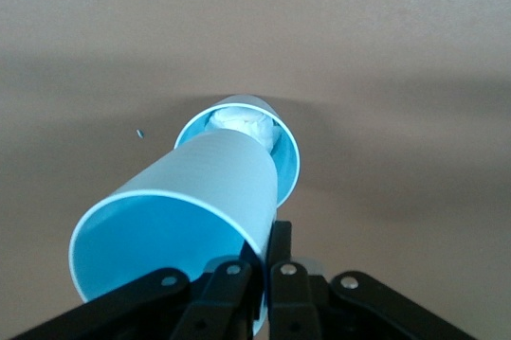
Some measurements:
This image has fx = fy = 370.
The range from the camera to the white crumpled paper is 26.2 cm.
